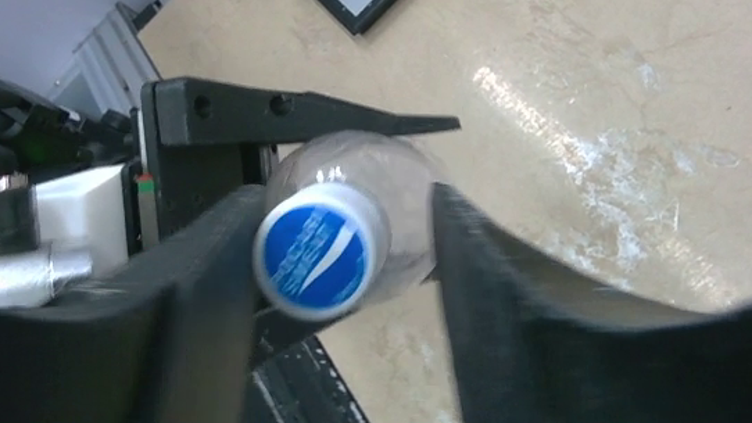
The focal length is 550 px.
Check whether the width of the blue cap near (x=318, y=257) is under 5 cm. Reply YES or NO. YES
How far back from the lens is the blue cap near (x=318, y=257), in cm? 12.4 cm
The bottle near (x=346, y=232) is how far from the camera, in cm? 12.4 cm
